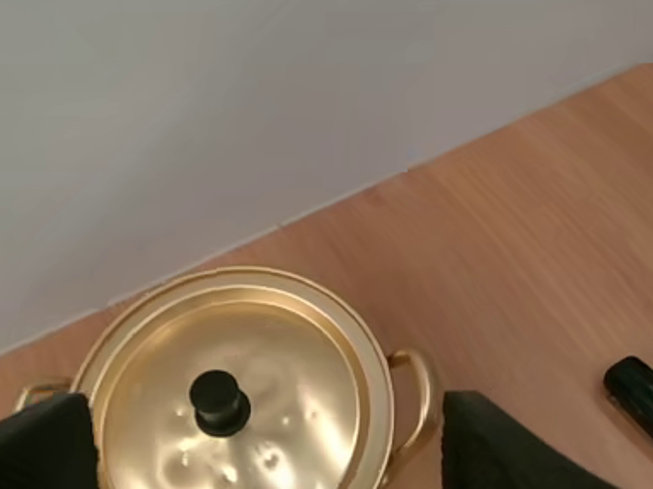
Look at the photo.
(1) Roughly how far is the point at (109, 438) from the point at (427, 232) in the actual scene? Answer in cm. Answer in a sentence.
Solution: My estimate is 25.4 centimeters.
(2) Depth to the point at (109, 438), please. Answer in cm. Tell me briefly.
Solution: 34.0 centimeters, roughly.
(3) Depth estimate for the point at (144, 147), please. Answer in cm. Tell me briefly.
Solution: Roughly 37.8 centimeters from the viewpoint.
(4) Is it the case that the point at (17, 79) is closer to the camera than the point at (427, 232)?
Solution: Yes
